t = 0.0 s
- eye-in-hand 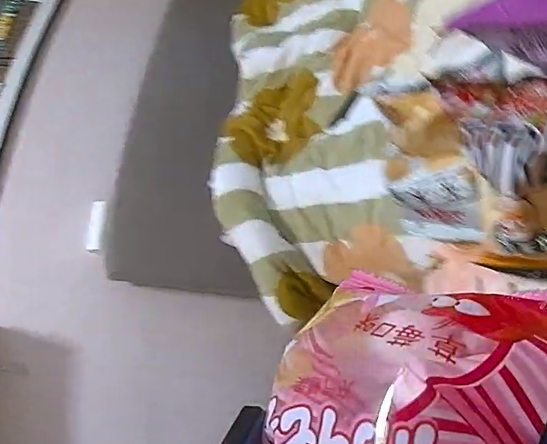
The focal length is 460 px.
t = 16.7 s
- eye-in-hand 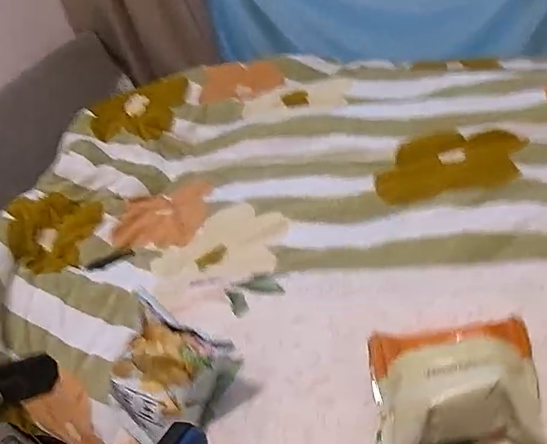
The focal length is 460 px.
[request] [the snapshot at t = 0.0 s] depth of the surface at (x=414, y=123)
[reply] Estimated at 0.278 m.
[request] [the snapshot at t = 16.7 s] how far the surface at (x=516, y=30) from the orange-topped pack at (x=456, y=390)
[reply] roughly 1.343 m
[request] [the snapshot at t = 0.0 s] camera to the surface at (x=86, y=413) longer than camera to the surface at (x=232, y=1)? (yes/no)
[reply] No.
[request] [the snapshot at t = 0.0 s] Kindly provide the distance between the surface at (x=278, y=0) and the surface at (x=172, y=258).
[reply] They're about 0.699 m apart.
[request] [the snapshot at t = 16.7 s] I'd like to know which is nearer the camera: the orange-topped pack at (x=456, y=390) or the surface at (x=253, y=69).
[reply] Looks like the orange-topped pack at (x=456, y=390).
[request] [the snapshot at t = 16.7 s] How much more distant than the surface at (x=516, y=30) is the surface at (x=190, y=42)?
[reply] About 0.263 m further away.
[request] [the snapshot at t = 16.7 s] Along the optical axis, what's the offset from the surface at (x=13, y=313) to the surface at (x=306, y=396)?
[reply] Looks like -0.477 m.
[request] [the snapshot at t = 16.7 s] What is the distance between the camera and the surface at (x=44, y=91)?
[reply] Roughly 1.262 m from the viewpoint.
